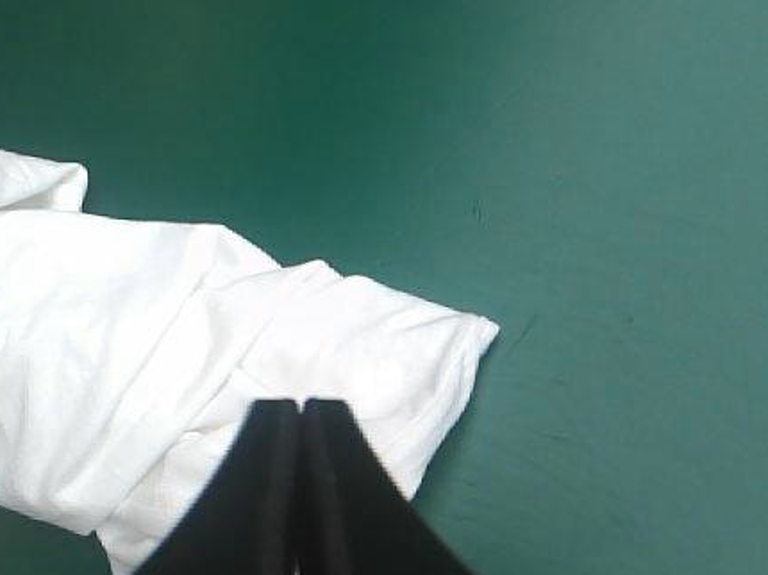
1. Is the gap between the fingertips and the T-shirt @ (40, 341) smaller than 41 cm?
Yes.
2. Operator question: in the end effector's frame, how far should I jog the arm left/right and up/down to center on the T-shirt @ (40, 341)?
Left: 11.2 cm, down: 11.1 cm.
